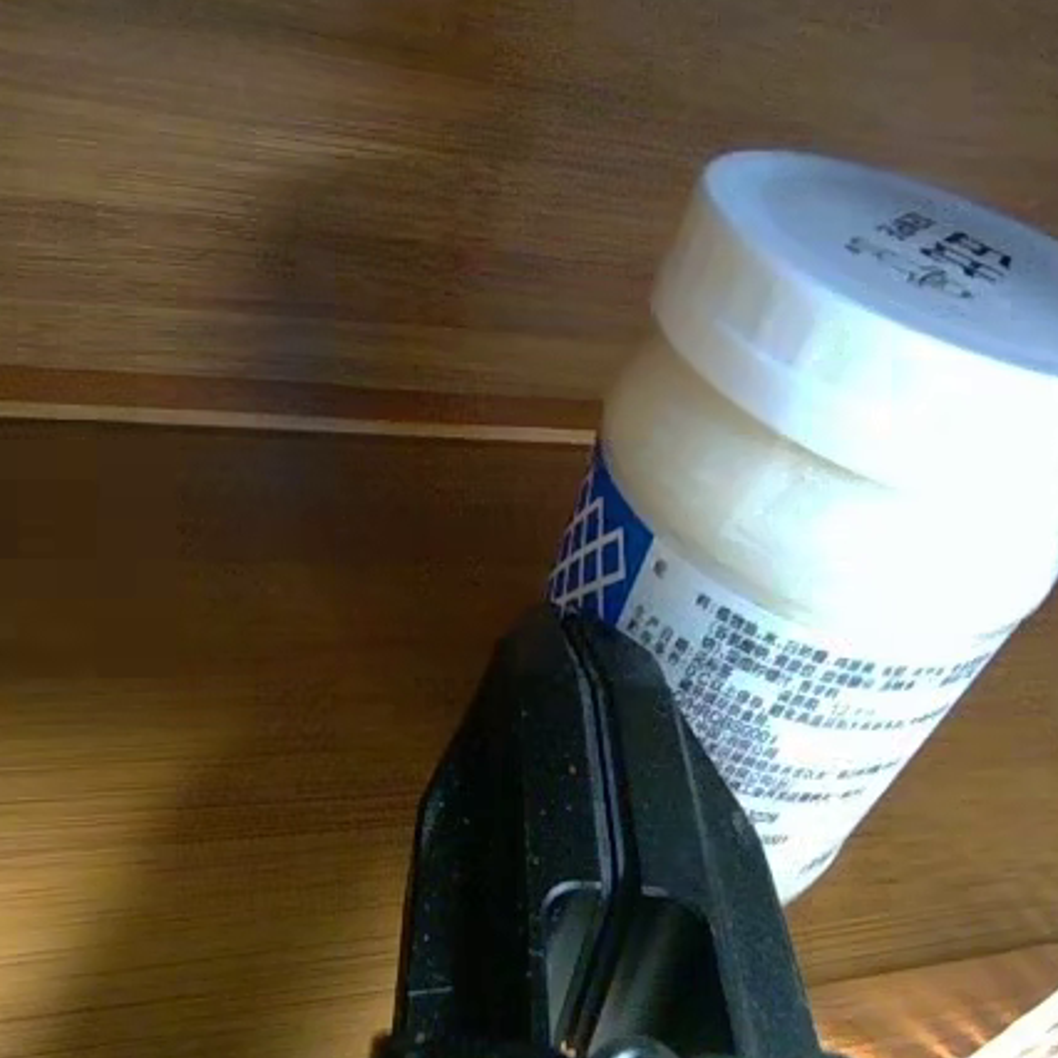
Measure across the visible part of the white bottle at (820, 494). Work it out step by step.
Real span: about 4.9 cm
Edges: (634, 359), (1008, 630)
Apparent span = sqrt((1008 - 634)^2 + (630 - 359)^2) = 462 px
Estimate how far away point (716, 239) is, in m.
0.090
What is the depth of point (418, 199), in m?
0.221
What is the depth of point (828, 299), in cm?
8.4
